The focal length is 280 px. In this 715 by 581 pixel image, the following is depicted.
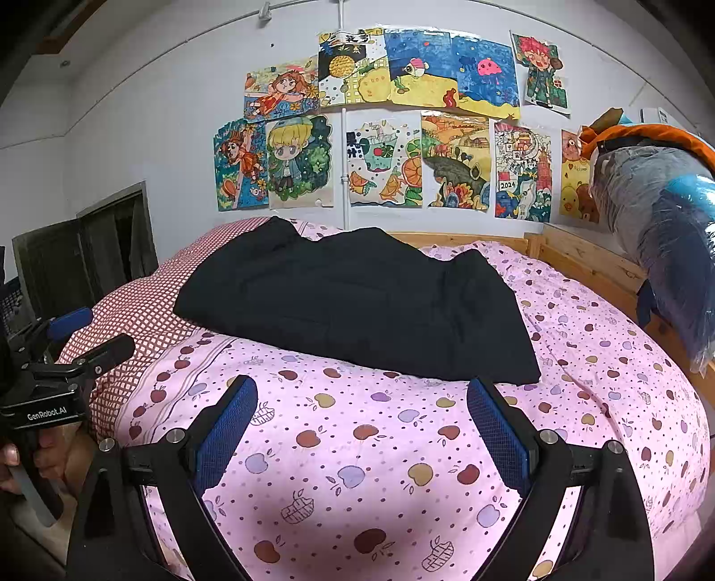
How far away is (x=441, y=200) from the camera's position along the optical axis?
3.010 feet

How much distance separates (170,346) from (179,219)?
103.7 centimetres

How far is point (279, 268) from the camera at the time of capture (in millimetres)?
386

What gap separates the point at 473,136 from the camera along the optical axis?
31.52 inches

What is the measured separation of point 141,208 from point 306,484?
4.891ft

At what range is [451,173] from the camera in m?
0.871

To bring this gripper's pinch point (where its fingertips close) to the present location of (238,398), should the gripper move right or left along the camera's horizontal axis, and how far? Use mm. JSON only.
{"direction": "left", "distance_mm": 45}

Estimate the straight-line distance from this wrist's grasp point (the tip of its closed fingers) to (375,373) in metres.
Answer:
0.193

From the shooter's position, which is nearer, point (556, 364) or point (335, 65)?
point (556, 364)

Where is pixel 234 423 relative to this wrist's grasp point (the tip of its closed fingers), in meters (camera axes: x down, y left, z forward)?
(0.006, 0.045, -0.045)

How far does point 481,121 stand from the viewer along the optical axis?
772 millimetres

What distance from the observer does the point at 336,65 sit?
72.1 centimetres

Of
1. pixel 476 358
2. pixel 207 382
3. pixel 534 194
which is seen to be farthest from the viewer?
pixel 534 194

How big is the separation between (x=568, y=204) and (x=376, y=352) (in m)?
1.077

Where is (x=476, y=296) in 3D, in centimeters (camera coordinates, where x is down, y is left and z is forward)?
(-0.9, -17.4, 39.1)

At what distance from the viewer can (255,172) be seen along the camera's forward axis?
93.3 cm

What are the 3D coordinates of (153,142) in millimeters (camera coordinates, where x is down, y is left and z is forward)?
(-761, 981, 883)

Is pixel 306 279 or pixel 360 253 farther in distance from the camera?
pixel 360 253

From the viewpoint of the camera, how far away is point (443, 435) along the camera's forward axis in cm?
20.8

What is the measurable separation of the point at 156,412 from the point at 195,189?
1111mm

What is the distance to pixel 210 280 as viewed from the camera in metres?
0.373

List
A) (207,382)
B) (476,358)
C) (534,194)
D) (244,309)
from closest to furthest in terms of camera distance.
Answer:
(207,382) → (476,358) → (244,309) → (534,194)

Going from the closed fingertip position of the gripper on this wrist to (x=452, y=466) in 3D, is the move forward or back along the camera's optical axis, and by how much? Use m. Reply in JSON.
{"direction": "forward", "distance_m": 0.050}

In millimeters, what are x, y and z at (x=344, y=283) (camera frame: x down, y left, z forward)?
(-25, 19, 362)

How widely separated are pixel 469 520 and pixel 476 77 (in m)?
1.170

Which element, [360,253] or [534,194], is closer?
[360,253]

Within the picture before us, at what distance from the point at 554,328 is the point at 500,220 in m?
0.659
